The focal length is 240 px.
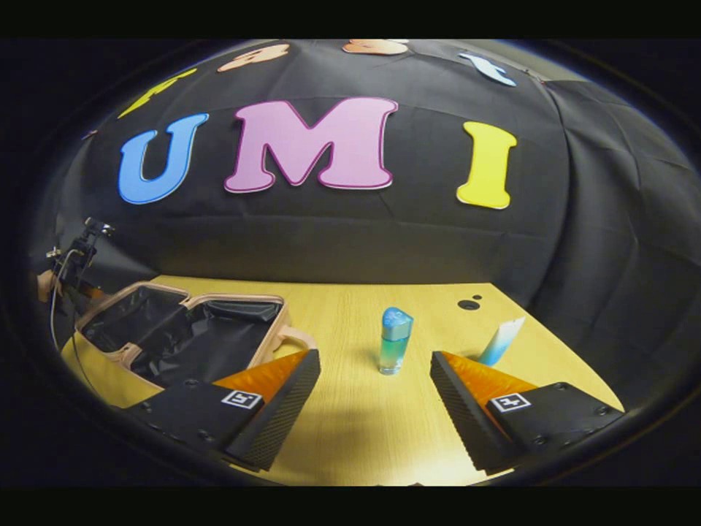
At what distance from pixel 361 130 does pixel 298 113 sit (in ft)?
0.484

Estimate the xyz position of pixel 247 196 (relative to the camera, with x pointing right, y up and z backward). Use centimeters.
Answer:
(-23.1, 16.6, -46.3)

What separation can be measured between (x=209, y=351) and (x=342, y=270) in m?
0.371

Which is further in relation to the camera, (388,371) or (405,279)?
(405,279)

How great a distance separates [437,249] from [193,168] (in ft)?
2.140

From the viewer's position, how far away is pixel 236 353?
325mm

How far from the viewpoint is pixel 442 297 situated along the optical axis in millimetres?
541

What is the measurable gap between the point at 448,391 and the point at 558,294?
0.801 m

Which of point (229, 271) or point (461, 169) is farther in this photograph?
point (229, 271)

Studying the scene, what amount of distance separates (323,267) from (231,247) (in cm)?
24.3

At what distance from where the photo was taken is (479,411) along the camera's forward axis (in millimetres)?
63

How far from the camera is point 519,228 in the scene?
0.535 metres

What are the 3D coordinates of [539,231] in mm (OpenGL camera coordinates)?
(589, 118, -543)

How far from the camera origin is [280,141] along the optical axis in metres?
0.415

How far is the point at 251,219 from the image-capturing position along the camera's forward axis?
1.607ft

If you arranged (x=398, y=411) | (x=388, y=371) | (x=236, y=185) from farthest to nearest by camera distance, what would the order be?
(x=236, y=185), (x=388, y=371), (x=398, y=411)

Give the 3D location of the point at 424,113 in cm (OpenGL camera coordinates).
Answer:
(16.0, 39.9, -41.4)

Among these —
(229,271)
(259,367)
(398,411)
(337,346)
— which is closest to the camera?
(259,367)

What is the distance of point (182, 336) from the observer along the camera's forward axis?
1.110 feet

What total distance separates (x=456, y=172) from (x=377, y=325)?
431mm

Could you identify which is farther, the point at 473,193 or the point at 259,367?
the point at 473,193

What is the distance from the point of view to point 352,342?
382mm

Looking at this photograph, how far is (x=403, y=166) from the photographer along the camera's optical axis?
1.501ft
